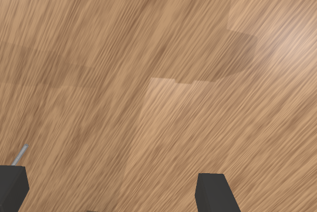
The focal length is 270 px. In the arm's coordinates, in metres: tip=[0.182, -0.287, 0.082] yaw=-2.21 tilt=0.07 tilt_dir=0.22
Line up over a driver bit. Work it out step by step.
Driver bit: pixel (20, 155)
Going straight down, the gripper lands at: (132, 93)
Offset right in the image ≈ -0.093 m
Offset up in the image ≈ -0.061 m
Image right, in the arm's axes = (cos(yaw), sin(yaw)) = (cos(-2.21), sin(-2.21)) = (-0.597, -0.803)
Image up, in the arm's axes = (-sin(yaw), cos(yaw)) = (0.803, -0.597)
Move = offset right × image right + offset up × image up = -0.093 × (-0.597, -0.803) + (-0.061) × (0.803, -0.597) = (0.007, 0.111) m
Goal = tip + move = (0.182, -0.287) + (0.007, 0.111) = (0.189, -0.176) m
Distance to move = √(0.007² + 0.111²) = 0.111 m
Lined up to begin with (within 0.02 m)? 0.111 ≥ 0.02, so no
